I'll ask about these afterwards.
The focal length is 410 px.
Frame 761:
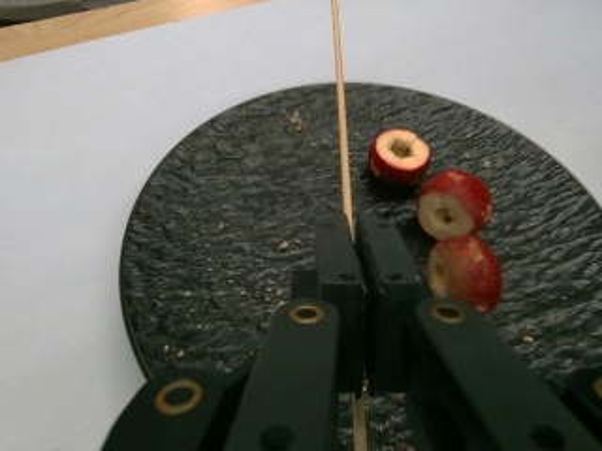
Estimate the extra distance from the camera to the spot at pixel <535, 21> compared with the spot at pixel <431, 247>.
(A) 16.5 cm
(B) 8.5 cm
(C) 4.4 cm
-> A
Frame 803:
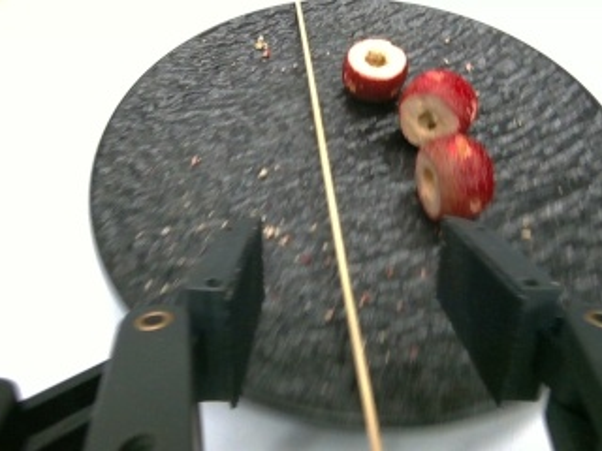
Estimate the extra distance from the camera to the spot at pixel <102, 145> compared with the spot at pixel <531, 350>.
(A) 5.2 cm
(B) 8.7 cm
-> B
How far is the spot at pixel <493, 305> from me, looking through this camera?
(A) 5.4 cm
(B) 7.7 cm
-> B
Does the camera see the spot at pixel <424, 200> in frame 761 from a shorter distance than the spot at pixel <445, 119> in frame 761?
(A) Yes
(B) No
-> A
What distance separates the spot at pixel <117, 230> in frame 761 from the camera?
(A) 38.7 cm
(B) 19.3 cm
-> B
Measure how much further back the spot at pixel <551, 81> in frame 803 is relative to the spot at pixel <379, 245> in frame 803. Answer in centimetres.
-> 3.0 cm
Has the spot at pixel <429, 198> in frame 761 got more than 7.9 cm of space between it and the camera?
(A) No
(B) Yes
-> B
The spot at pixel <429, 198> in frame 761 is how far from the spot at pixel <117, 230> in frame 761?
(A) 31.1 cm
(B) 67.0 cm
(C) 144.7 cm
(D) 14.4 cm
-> D
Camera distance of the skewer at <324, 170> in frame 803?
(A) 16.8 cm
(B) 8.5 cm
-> A
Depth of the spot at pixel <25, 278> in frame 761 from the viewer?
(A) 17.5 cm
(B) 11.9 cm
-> A
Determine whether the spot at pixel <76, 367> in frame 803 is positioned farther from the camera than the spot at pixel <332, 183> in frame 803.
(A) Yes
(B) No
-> B
